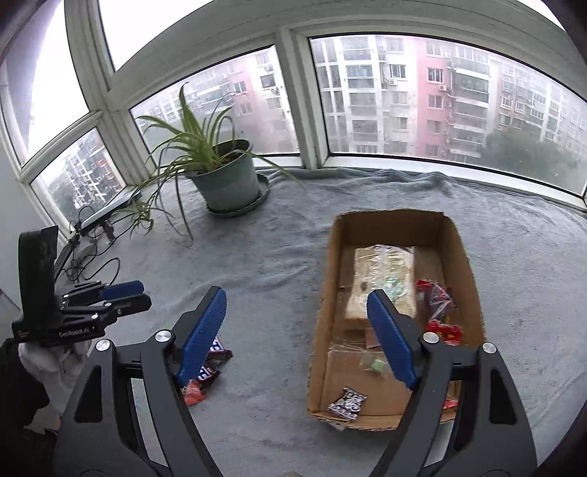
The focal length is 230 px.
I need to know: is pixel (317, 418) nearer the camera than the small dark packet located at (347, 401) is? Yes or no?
yes

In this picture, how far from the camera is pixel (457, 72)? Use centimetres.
26.6

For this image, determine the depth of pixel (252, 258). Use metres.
0.368

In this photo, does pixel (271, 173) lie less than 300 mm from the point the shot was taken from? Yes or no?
no

